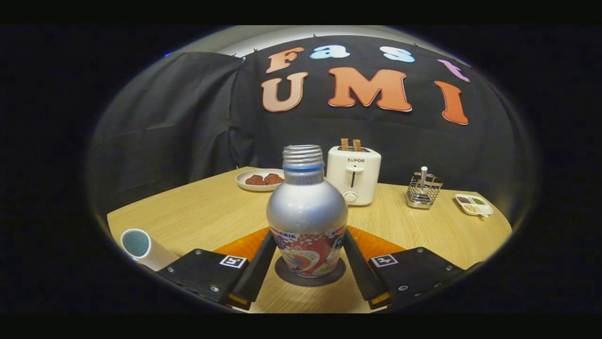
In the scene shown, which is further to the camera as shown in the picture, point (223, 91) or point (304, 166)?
point (223, 91)

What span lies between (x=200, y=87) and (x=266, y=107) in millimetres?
450

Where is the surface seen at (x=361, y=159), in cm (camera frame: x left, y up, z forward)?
(-12.5, 4.2, 32.9)

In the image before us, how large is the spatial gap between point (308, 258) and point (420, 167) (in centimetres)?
69.3

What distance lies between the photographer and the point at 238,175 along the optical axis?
0.500 metres

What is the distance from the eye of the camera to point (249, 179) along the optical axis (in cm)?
49.6

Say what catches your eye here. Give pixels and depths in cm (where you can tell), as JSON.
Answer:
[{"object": "plate", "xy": [242, 181]}, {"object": "dark round coaster", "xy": [287, 276]}, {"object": "wooden counter", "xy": [197, 212], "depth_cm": 28.5}, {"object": "toaster", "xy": [354, 174], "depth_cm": 33.3}, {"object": "silver bottle", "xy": [306, 221], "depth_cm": 9.7}, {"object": "white cup", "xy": [140, 246]}]

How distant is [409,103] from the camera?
48.4 cm

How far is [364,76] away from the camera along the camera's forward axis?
1.724 ft

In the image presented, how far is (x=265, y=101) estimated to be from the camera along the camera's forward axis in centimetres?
78.0

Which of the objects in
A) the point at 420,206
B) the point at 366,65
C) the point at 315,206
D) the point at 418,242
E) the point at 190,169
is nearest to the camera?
the point at 315,206

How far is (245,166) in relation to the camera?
862 millimetres

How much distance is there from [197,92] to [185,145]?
0.357 metres

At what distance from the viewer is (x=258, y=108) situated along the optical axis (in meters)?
0.817

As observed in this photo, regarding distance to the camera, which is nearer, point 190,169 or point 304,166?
point 304,166

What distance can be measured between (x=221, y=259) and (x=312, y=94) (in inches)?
31.06

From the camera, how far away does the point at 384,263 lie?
70 mm

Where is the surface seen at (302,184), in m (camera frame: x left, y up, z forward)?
(0.002, -0.007, 0.106)
